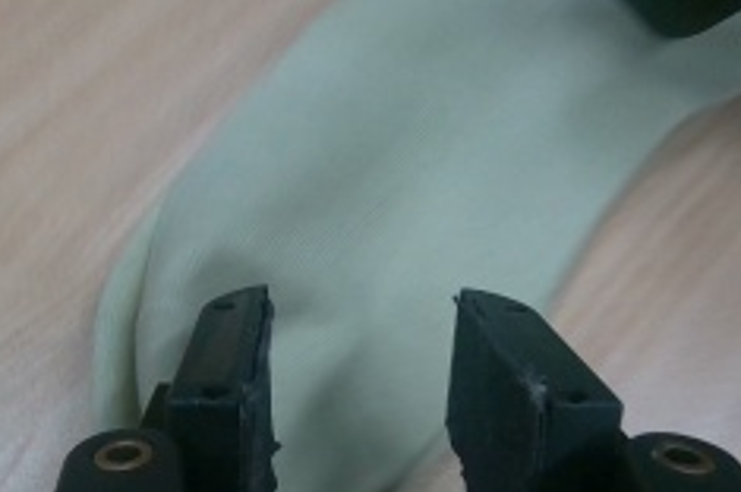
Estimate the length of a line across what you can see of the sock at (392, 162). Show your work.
Actual size ≈ 8.2 cm
Edges: (279, 61), (546, 301)
Apparent size = sqrt((546 - 279)^2 + (301 - 61)^2) = 359 px
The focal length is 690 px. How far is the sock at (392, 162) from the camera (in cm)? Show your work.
Distance from the camera = focal length * actual size / apparent size = 690 * 8.2 / 359 = 15.8 cm
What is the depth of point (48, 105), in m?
0.157
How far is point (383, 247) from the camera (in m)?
0.139
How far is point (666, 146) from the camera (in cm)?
16.2
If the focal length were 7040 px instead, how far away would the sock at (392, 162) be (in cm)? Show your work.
Distance from the camera = focal length * actual size / apparent size = 7040 * 8.2 / 359 = 160.8 cm
